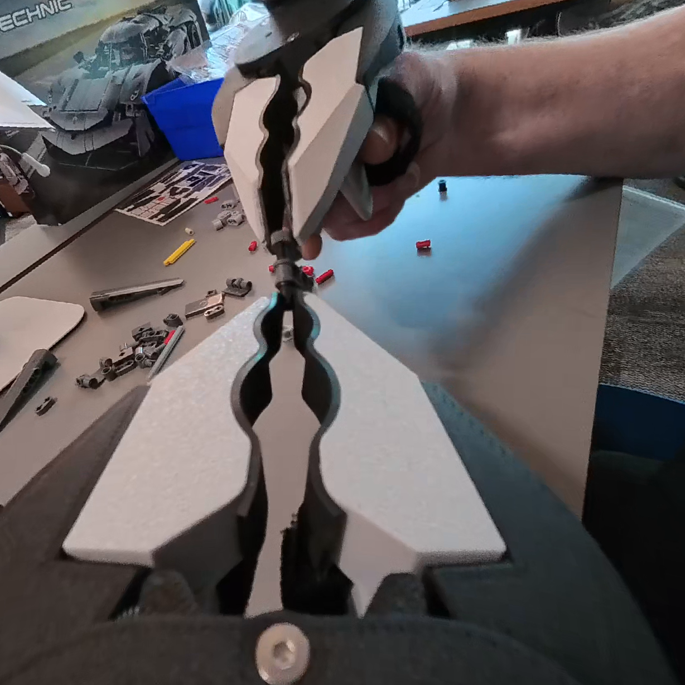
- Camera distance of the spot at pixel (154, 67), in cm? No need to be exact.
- Estimated at 66 centimeters.
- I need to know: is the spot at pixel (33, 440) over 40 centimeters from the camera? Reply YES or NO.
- NO
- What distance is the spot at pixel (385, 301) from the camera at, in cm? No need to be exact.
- 30 centimeters or so.
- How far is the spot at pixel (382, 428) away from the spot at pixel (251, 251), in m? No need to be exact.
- Roughly 0.34 meters.
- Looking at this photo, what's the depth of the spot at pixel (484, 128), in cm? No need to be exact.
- It's 29 centimeters away.
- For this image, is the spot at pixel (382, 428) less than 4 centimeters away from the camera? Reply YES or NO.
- NO
